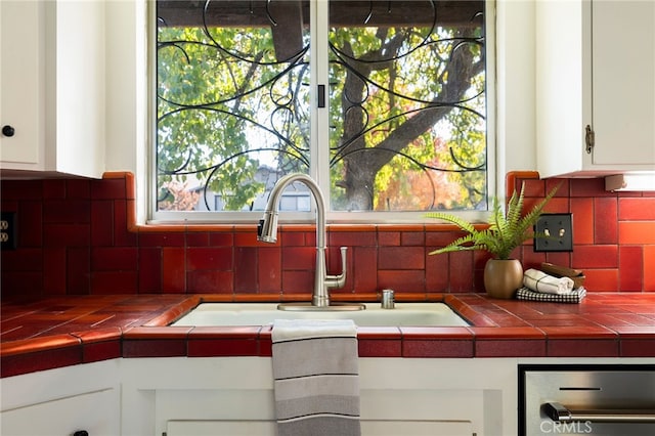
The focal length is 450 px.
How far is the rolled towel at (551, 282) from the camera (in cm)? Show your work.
Opposite edges: (523, 277), (573, 289)
Physical size ≈ 15.6 cm
Size in pixels = √((573 - 523)² + (289 - 277)²) = 51 px
Distance from the camera = focal length · physical size / size in pixels = 450 · 15.6 / 51 = 137.6 cm
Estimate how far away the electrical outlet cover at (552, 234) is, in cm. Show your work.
Opposite edges: (533, 239), (573, 239)
Physical size ≈ 13.4 cm
Size in pixels = 573 - 533 = 40 px
Distance from the camera = focal length · physical size / size in pixels = 450 · 13.4 / 40 = 150.8 cm
